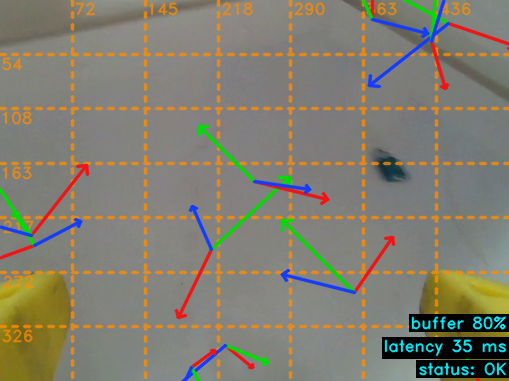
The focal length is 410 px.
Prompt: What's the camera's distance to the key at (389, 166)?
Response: 16.1 inches

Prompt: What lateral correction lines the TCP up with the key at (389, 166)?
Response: 5.9 inches right

